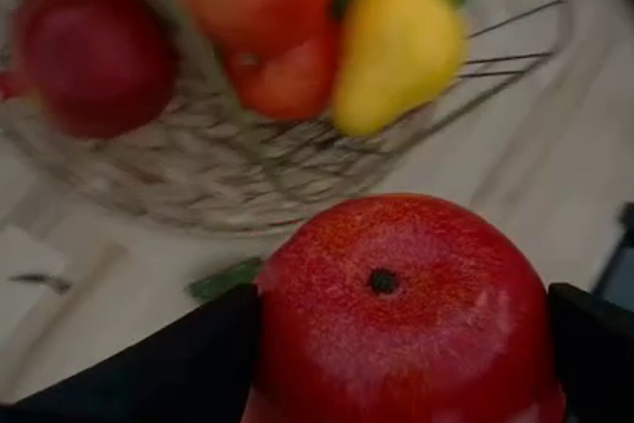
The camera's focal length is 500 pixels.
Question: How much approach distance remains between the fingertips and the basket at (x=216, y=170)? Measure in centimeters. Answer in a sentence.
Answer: To be level with the basket at (x=216, y=170), the gripper must still advance 23.2 cm.

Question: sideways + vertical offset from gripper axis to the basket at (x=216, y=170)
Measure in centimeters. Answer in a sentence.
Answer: Aligning the claw with the basket at (x=216, y=170) in gripper coordinates takes 11.0 cm left and 2.7 cm down.

